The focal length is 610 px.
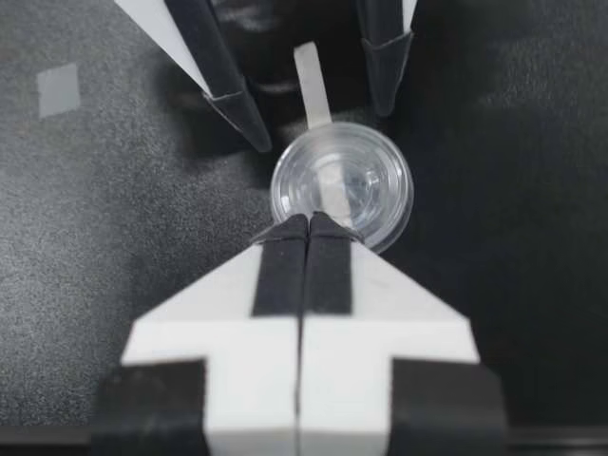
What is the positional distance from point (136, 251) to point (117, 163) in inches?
1.52

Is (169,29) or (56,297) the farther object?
(56,297)

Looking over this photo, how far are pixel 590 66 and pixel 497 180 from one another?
0.054 meters

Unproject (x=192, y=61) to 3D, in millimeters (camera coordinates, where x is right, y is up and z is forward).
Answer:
(-32, 52, 178)

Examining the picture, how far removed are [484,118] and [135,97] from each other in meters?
0.141

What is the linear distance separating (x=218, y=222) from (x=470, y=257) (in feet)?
0.312

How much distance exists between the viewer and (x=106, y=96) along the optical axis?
25.6cm

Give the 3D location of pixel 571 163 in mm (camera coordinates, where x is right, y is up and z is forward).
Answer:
(95, 26, 214)

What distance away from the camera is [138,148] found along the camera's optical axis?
0.248 m

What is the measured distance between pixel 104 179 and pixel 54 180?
2.3cm

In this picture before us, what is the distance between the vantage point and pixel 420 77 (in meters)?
0.231

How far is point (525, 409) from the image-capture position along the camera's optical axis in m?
0.199

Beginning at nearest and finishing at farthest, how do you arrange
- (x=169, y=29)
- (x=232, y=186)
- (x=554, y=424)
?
1. (x=169, y=29)
2. (x=554, y=424)
3. (x=232, y=186)

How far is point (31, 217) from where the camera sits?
251 millimetres

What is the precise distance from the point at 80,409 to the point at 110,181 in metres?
0.090

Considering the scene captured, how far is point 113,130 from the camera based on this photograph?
252 mm

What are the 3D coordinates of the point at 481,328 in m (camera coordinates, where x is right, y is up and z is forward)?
(0.062, -0.031, 0.207)

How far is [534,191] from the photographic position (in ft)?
0.702

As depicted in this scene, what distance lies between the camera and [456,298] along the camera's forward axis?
0.211 metres

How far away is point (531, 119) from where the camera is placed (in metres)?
0.220

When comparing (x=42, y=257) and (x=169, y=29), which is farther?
(x=42, y=257)

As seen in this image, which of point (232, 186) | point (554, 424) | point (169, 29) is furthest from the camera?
point (232, 186)
